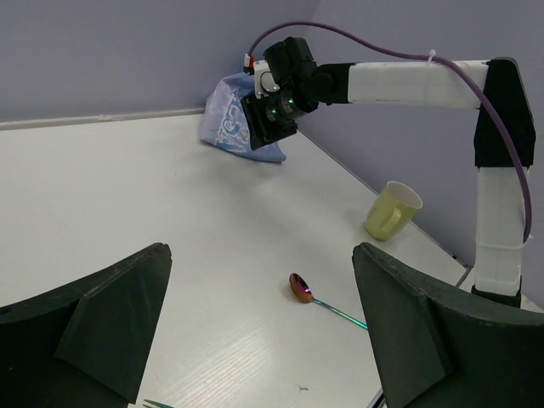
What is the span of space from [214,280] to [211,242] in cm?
7.1

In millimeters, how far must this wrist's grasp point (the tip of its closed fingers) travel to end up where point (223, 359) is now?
322

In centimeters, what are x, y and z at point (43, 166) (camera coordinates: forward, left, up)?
(53.5, 37.5, 6.9)

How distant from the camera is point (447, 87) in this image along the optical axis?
41.7 centimetres

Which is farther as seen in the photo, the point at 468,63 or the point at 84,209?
the point at 84,209

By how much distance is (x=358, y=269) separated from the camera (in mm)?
143

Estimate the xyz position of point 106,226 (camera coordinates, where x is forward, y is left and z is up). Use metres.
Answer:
(0.491, 0.249, -0.026)

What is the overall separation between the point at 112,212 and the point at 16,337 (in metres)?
0.495

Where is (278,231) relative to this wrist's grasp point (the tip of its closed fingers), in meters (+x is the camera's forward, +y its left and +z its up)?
(0.470, -0.013, -0.026)

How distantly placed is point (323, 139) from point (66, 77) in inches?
26.03

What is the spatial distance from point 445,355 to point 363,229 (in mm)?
676

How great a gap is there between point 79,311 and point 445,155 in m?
0.846

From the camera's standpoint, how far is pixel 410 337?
8.8cm

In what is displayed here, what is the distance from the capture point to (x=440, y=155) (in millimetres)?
787

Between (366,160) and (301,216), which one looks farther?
(366,160)

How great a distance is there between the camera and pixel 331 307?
0.535 m

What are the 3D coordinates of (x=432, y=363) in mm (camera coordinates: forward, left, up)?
(76, -36, -36)

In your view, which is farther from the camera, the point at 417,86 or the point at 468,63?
the point at 417,86

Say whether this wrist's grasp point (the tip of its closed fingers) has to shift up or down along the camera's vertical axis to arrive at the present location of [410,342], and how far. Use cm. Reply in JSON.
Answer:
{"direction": "down", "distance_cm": 1.9}

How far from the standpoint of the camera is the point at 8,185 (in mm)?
483

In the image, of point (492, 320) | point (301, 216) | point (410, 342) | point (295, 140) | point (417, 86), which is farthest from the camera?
point (295, 140)

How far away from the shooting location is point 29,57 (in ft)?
1.809

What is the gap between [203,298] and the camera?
46.3 cm

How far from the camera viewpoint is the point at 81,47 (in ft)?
1.941

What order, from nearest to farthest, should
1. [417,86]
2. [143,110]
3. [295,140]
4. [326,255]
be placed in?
[417,86] → [326,255] → [143,110] → [295,140]

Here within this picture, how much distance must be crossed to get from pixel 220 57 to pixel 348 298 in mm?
634

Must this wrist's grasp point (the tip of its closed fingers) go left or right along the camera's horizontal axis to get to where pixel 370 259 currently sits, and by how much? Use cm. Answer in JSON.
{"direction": "right", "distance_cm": 4.2}
